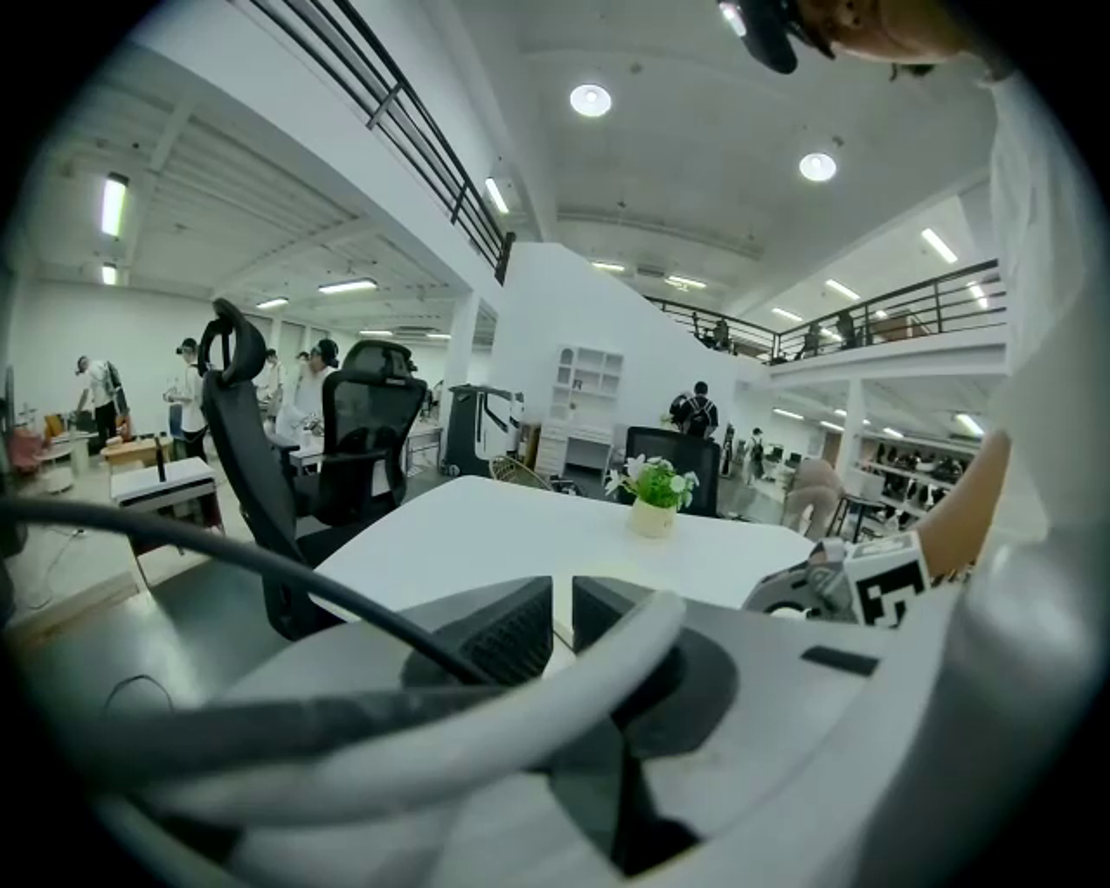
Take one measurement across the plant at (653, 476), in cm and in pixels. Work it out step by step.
Real span ≈ 11.5 cm
Edge pixels: (647, 504), (658, 459)
Span in the image = sqrt((658 - 647)^2 + (504 - 459)^2) = 46 px
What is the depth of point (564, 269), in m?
3.658
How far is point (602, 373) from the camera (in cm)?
376.4
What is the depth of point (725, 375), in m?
3.741
